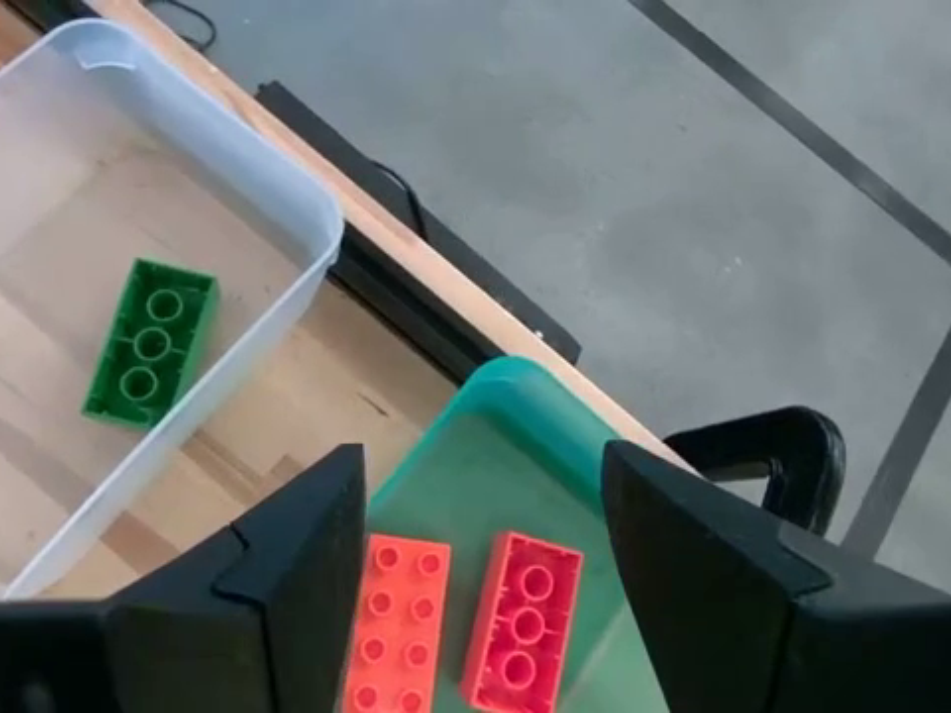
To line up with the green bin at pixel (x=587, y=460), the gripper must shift right.
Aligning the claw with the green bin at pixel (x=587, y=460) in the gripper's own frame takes 53 mm right and 74 mm down.
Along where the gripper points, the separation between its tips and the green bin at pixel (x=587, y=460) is 132 mm.
